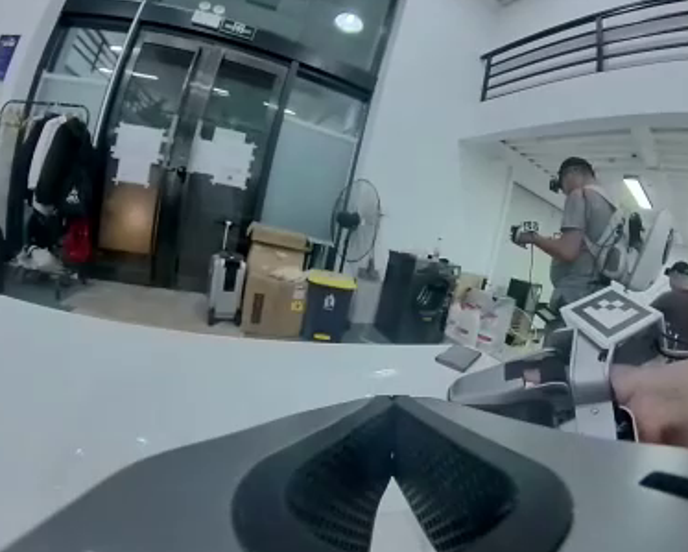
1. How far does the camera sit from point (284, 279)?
219.7 centimeters.
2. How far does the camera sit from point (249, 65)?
238.0 centimeters.
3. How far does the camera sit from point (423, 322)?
261.9 centimeters.
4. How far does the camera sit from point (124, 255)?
244.3 centimeters.
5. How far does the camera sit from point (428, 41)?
259.2 centimeters.
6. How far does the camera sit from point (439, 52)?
266.3 centimeters.
